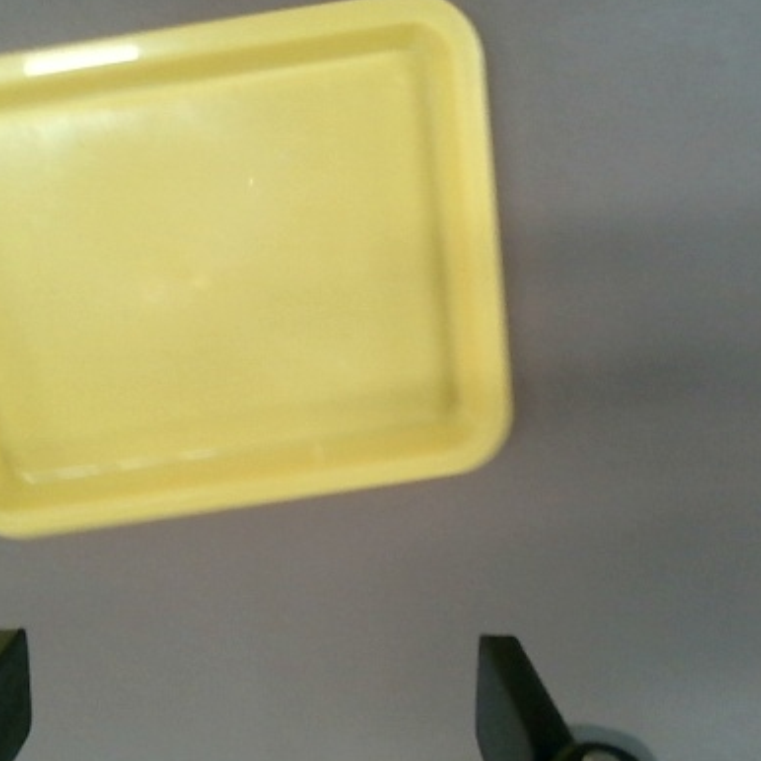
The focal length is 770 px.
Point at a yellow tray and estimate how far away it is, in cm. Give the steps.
Pixel: (190, 259)
Edge pixels: (152, 31), (226, 506)
Size in the image = √((226 − 152)² + (506 − 31)²) = 481 px
True size ≈ 26.7 cm
Distance = focal length × true size / size in the image = 770 × 26.7 / 481 = 42.7 cm
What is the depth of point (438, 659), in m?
0.521
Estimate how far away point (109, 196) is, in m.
0.430
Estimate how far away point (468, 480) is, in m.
0.484
